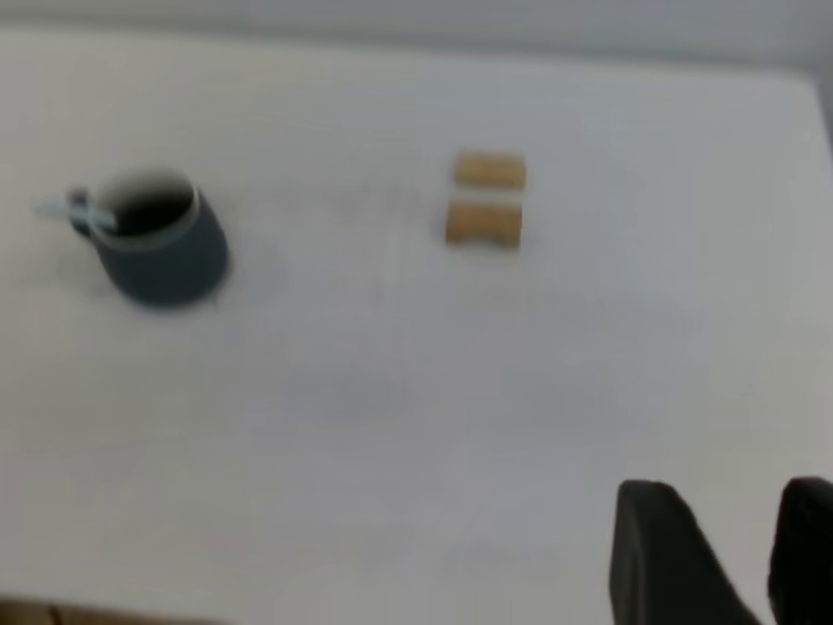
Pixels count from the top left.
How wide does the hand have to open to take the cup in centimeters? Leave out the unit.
11
